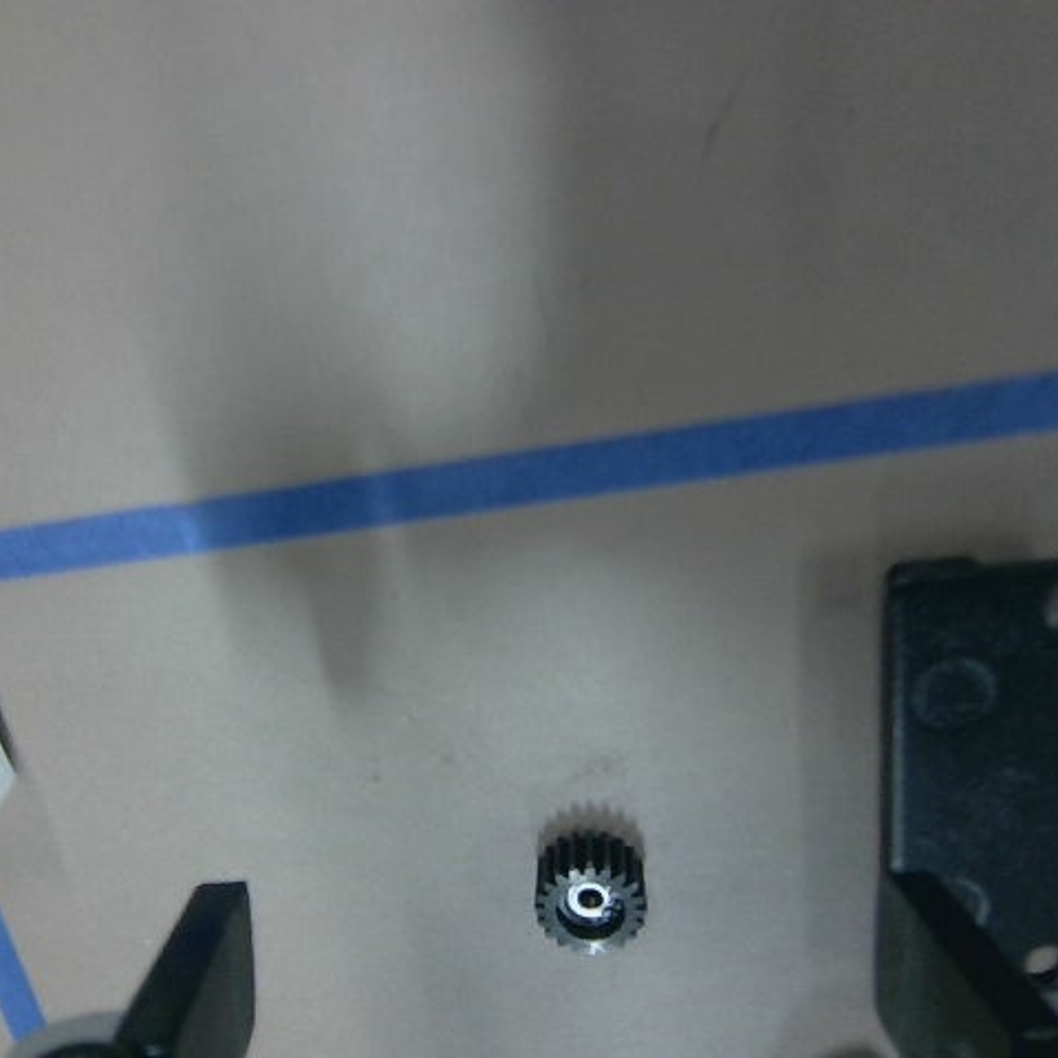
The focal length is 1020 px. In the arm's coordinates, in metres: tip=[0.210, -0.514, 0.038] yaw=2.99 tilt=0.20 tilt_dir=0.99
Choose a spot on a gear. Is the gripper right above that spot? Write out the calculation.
Gear: at (591, 898)
Spot straight below the gripper: (560, 769)
Offset right in the image ≈ 0.007 m
Offset up in the image ≈ -0.024 m
Image right, in the arm's axes = (cos(yaw), sin(yaw)) = (cos(2.99), sin(2.99)) = (-0.989, 0.151)
Image up, in the arm's axes = (-sin(yaw), cos(yaw)) = (-0.151, -0.989)
Move = offset right × image right + offset up × image up = 0.007 × (-0.989, 0.151) + (-0.024) × (-0.151, -0.989) = (-0.003, 0.025) m
New position = tip + move = (0.210, -0.514) + (-0.003, 0.025) = (0.207, -0.489) m
Distance to move = √((-0.003)² + 0.025²) = 0.025 m
Lined up (within 0.02 m)? 0.025 ≥ 0.02, so no
